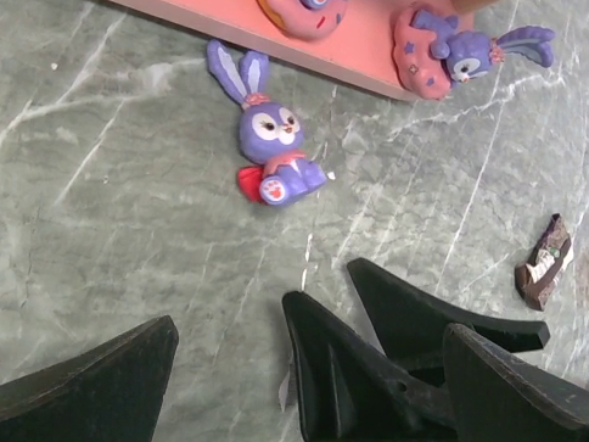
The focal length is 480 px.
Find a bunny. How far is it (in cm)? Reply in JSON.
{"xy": [285, 177], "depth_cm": 24.8}
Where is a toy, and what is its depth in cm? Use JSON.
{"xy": [307, 9], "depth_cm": 23.6}
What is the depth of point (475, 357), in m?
0.116
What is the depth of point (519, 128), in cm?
49.6
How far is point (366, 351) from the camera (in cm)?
23.0
